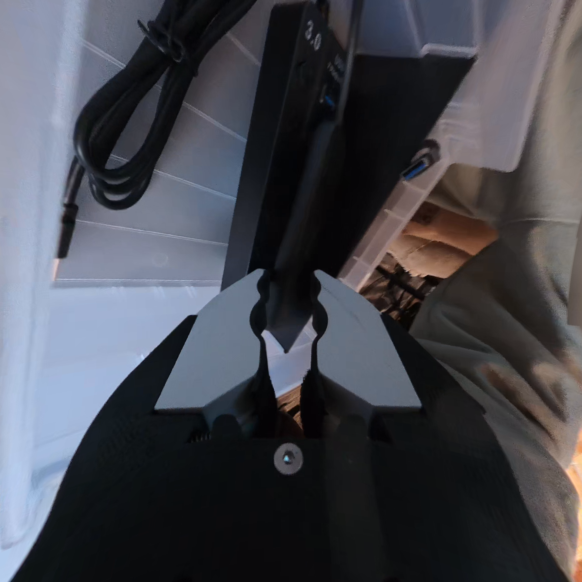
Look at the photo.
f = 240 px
Question: Camera-wise, the surface at 173,246 or the surface at 115,4, which is closer?
Answer: the surface at 115,4

Question: How far are the surface at 493,290 and the surface at 132,473 from each other?
Answer: 33 cm

Question: Need depth of the surface at 48,284 from the camera.
Answer: 13 cm

Question: Give me the depth of the surface at 201,18.
Answer: 10 cm

